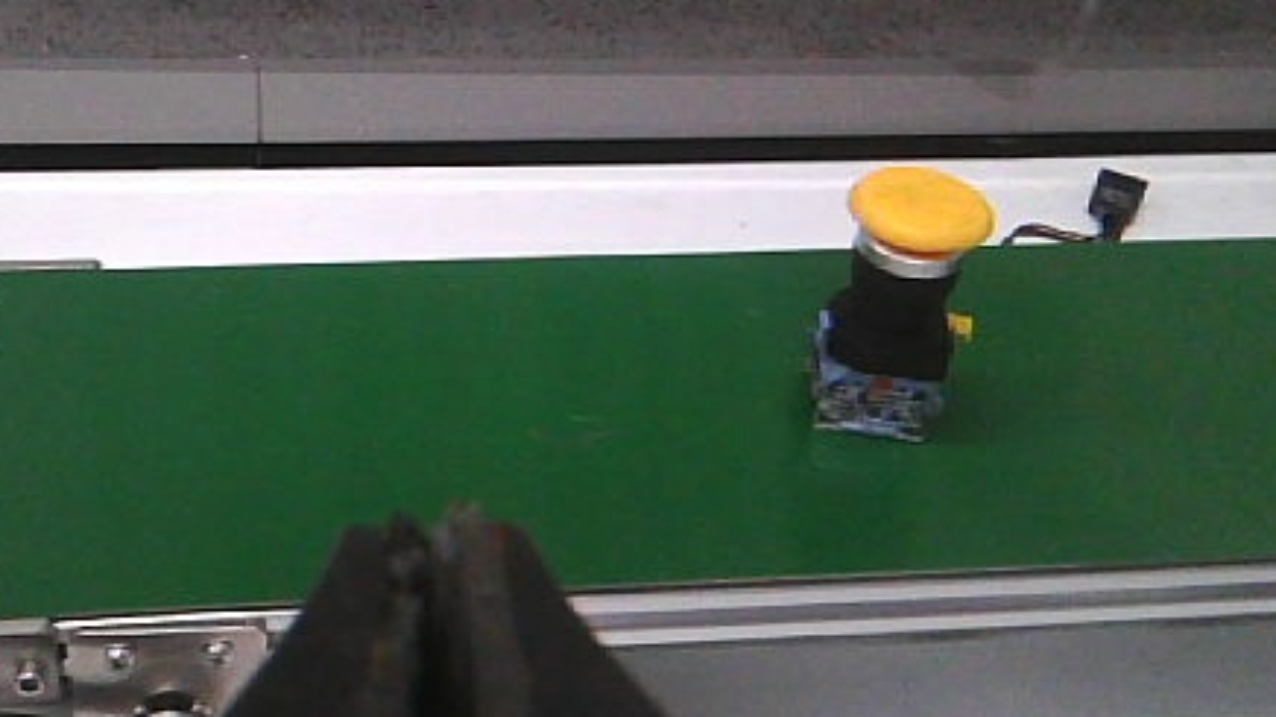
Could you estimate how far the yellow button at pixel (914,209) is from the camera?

15.5 in

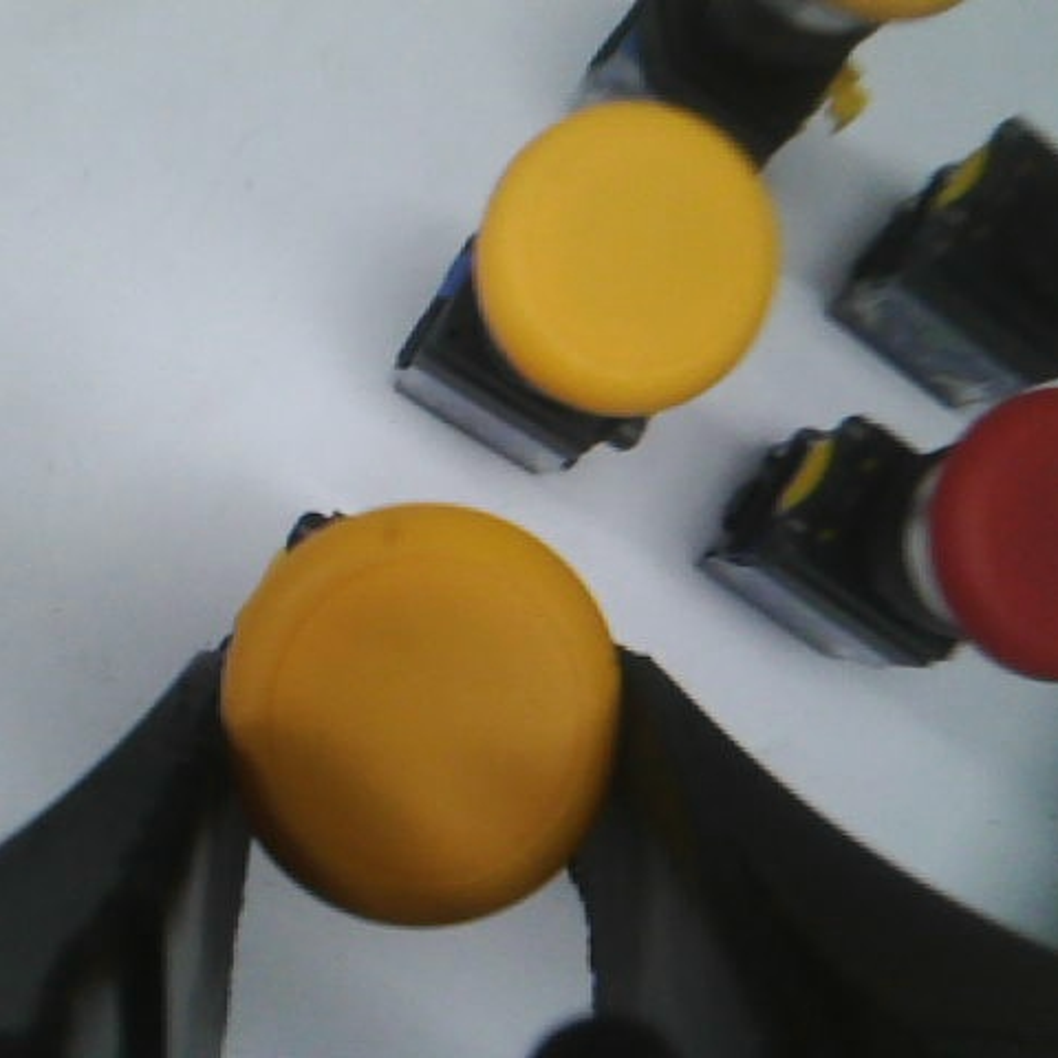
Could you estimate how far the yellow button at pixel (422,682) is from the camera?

4.3 in

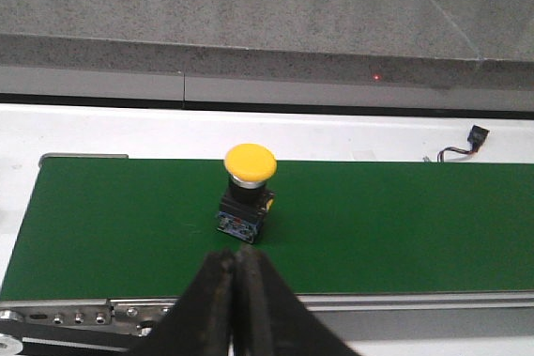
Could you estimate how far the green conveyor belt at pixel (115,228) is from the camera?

14.7 in

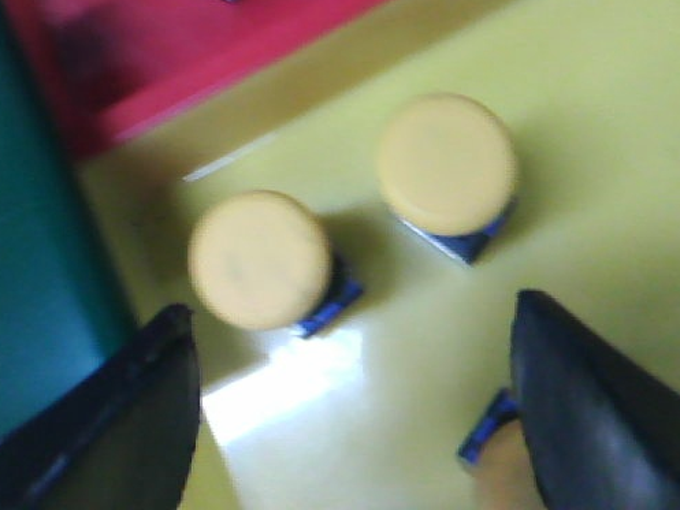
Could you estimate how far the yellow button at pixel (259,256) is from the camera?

7.2 in

